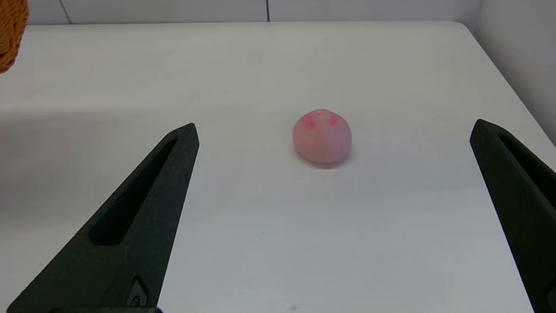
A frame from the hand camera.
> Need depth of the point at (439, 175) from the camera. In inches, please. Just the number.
14.9
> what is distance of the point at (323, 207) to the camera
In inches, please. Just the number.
14.3
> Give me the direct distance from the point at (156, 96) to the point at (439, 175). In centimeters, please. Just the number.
40.5
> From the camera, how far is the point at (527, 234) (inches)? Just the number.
3.4
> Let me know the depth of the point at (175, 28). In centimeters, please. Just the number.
72.5
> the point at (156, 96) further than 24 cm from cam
yes
